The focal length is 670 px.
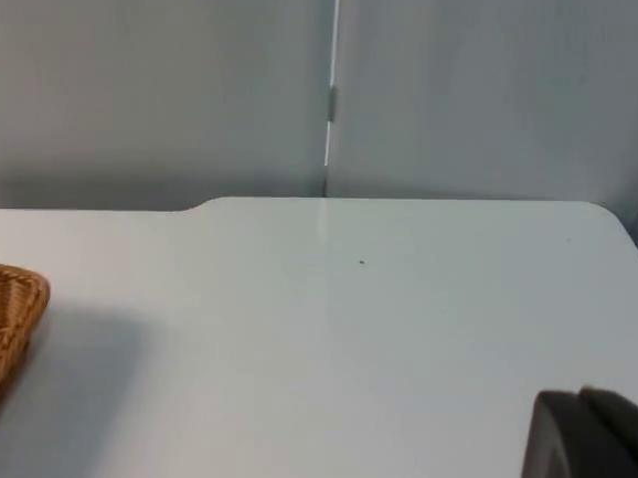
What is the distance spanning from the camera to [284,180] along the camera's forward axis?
32.37 inches

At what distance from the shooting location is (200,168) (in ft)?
2.650

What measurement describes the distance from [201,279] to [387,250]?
207 mm

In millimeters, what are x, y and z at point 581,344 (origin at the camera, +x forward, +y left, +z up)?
(654, -254, -103)

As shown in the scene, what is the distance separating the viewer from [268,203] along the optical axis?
79.8cm

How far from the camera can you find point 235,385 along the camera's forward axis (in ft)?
1.947

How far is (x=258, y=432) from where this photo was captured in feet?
1.833

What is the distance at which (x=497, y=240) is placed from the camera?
771mm

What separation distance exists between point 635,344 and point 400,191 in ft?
1.043

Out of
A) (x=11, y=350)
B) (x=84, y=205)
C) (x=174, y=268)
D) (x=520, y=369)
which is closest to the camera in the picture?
(x=11, y=350)

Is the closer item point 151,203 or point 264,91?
point 264,91

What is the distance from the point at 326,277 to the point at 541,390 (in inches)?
9.36

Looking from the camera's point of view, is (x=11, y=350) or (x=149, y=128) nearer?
(x=11, y=350)

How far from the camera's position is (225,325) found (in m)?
0.648

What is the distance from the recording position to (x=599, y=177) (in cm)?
82.7

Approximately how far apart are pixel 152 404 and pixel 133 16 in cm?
38.1

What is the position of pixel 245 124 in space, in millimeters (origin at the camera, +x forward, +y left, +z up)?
(767, 83, 130)

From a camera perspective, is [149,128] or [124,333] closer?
[124,333]

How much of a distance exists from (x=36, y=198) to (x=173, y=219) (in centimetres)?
19.2

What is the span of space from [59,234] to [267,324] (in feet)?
0.848

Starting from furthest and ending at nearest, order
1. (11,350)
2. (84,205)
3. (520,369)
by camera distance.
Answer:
(84,205), (520,369), (11,350)

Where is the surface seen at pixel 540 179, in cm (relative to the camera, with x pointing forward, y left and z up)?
(82.8, -27.1, 7.3)

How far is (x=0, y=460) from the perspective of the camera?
52.7 cm
